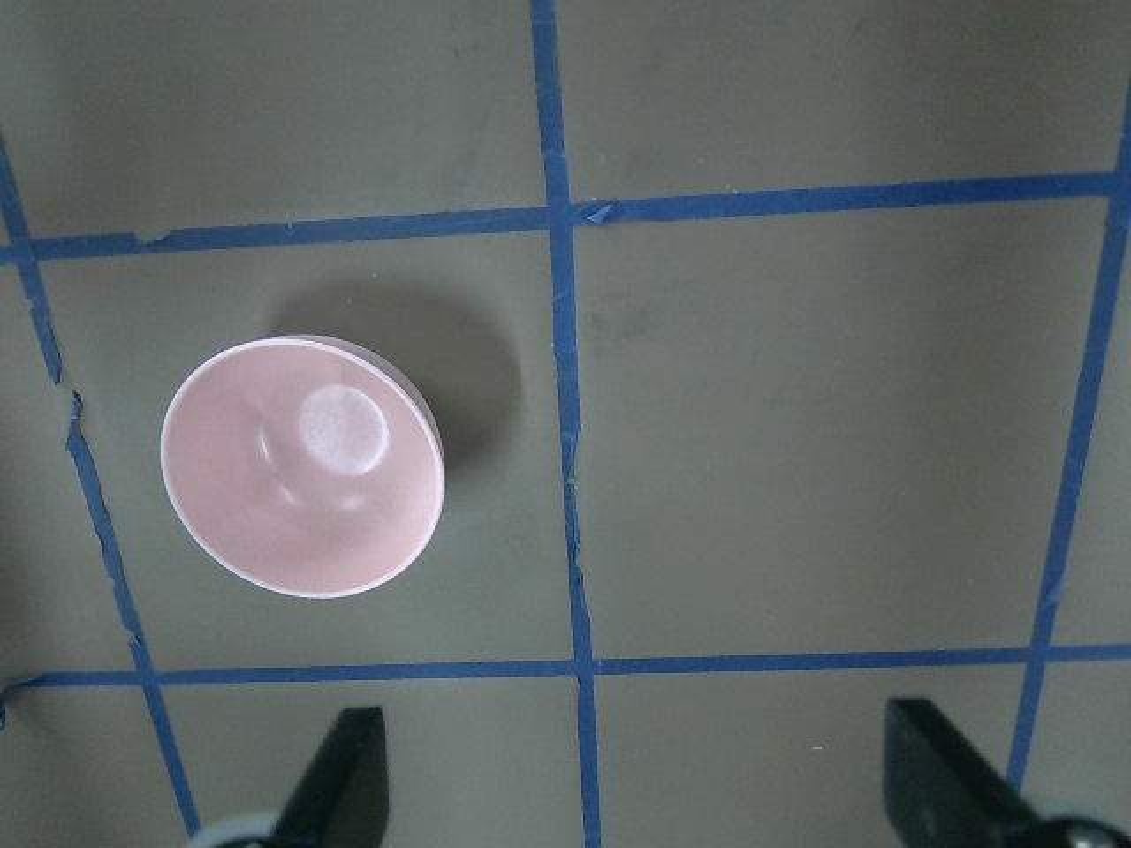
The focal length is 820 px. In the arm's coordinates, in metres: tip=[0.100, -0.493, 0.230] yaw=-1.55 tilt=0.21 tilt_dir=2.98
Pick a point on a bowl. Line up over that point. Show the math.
Bowl: pixel (304, 454)
Where the gripper would land: (616, 397)
Error right in the picture ≈ -0.150 m
Error up in the picture ≈ -0.026 m
Picture right, in the arm's axes = (cos(yaw), sin(yaw)) = (cos(-1.55), sin(-1.55)) = (0.021, -1.000)
Picture up, in the arm's axes = (-sin(yaw), cos(yaw)) = (1.000, 0.021)
Move = error right × picture right + error up × picture up = -0.150 × (0.021, -1.000) + (-0.026) × (1.000, 0.021) = (-0.029, 0.149) m
Target = tip + move = (0.100, -0.493) + (-0.029, 0.149) = (0.071, -0.344) m
Distance to move = √((-0.029)² + 0.149²) = 0.152 m
Lined up already (within 0.02 m)? 0.152 ≥ 0.02, so no
